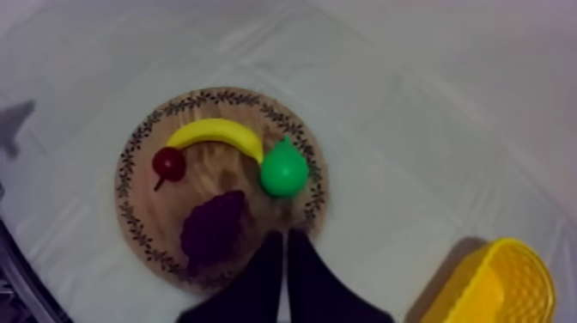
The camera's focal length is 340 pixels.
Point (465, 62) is 0.084 meters above the table.
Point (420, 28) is 0.083 meters above the table.
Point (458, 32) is 0.123 meters above the table.
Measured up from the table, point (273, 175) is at 0.055 meters.
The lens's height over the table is 0.452 meters.
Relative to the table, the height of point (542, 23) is 0.235 meters.
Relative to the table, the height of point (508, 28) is 0.188 meters.
